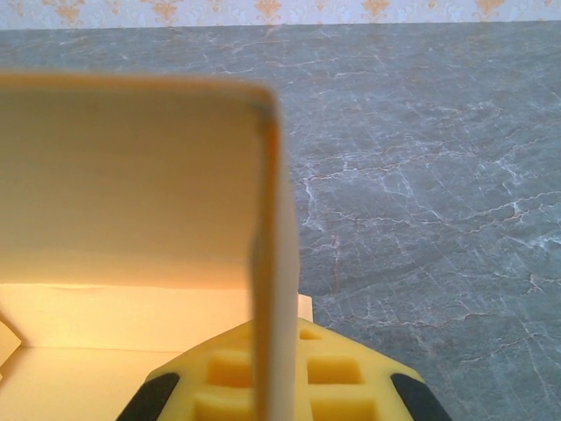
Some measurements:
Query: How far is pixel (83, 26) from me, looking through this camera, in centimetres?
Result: 49.4
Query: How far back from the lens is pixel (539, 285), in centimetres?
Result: 18.4
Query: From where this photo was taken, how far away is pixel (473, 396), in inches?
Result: 5.9
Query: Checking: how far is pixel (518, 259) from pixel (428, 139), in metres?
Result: 0.120
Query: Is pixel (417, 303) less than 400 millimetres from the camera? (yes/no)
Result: yes
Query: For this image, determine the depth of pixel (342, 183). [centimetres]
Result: 24.6
